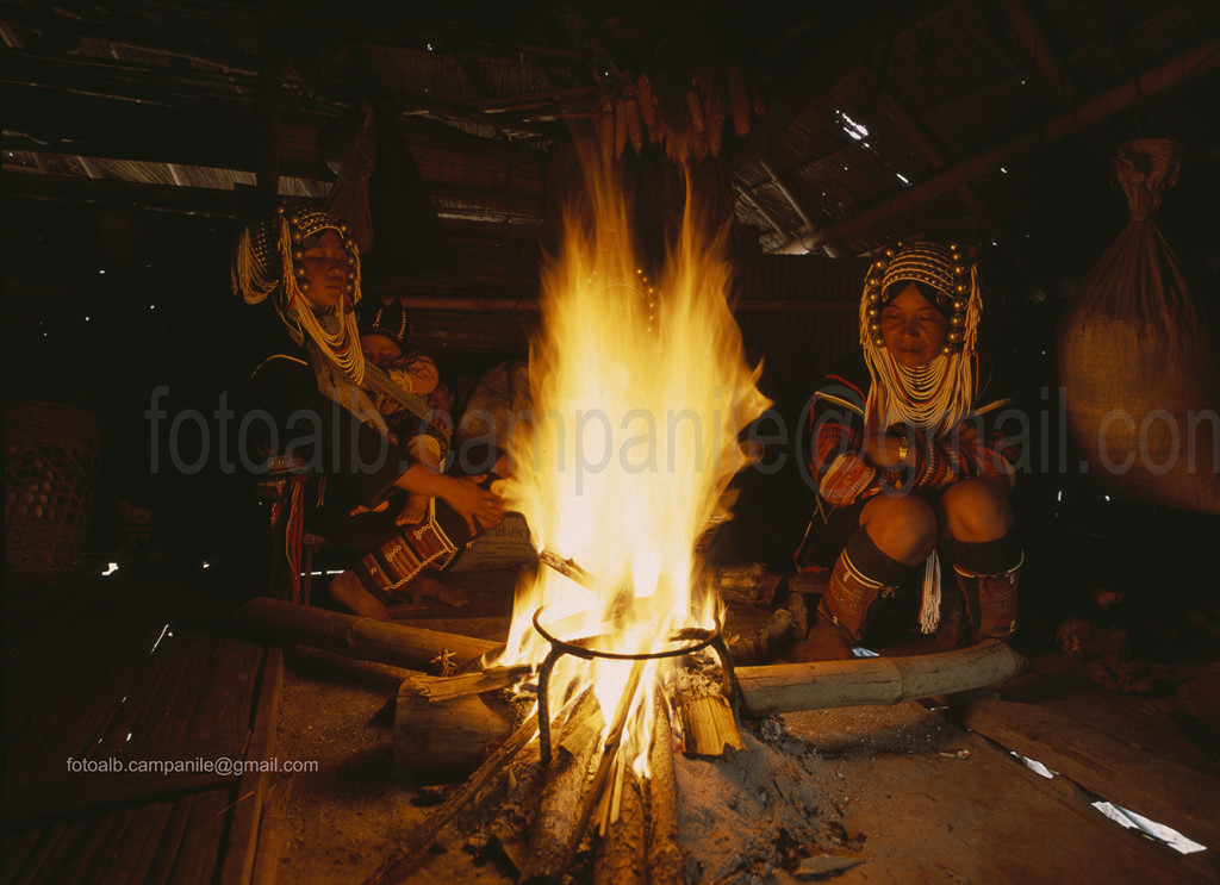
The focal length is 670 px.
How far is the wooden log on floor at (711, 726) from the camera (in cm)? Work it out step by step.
Edges: (682, 731), (739, 731)
True span ≈ 19.1 cm
Span in the image = 739 − 682 = 57 px
Distance from the camera = focal length × true span ÷ span in the image = 670 × 19.1 ÷ 57 = 224.5 cm
